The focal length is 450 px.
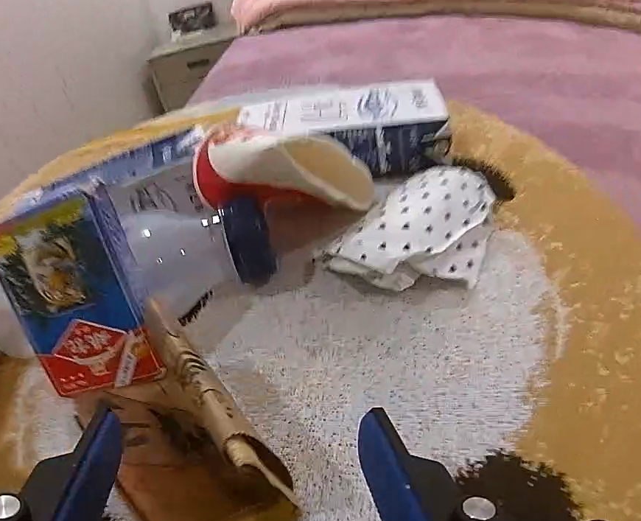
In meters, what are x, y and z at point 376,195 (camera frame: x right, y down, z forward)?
(0.034, -0.038, 0.265)

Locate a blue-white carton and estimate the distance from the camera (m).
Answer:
[356,124], 0.255 m

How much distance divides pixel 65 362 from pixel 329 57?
1085mm

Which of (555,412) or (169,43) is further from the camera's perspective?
(169,43)

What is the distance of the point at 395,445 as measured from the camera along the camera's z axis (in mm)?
95

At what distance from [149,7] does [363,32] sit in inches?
58.32

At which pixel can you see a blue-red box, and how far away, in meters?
[76,301], 0.168 meters

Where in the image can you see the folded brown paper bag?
(201, 463)

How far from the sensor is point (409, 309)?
200 millimetres

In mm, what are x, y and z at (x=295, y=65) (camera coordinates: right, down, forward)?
(-47, -490, 1070)

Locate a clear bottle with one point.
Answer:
[172,250]

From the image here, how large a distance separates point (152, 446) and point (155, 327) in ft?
0.160

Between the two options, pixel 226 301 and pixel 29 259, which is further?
pixel 226 301

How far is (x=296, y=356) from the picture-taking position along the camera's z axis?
19.1 cm

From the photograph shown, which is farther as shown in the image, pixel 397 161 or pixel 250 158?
pixel 397 161

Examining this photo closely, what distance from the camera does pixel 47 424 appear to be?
7.17 inches

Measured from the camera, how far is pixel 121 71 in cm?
181.2

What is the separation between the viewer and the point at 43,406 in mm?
190

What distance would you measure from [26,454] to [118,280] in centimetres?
10.3

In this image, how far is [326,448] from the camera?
15.9 cm

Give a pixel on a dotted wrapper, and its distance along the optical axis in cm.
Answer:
(422, 228), 20.6 cm

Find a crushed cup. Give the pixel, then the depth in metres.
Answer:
(289, 169), 0.185 metres

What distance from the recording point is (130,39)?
1.881m
